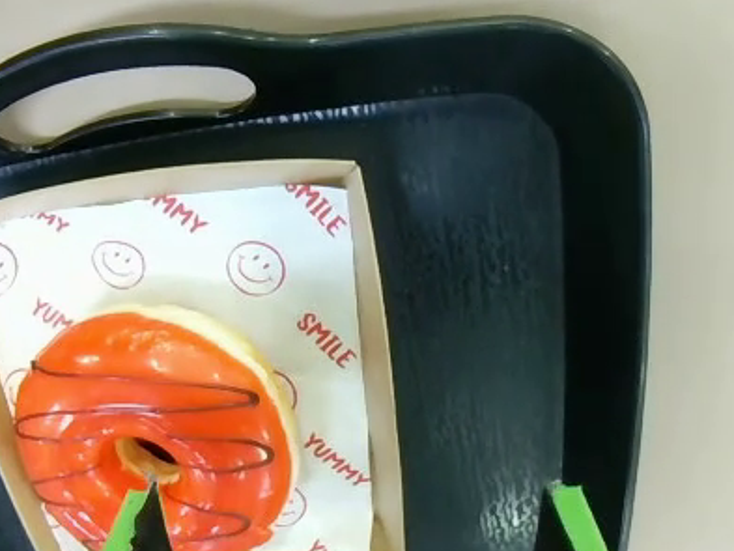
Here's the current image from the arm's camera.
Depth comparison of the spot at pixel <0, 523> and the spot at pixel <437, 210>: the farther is the spot at pixel <0, 523>.
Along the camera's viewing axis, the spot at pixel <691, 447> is 22.5 cm out.
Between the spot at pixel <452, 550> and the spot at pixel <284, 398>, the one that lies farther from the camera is the spot at pixel <452, 550>.
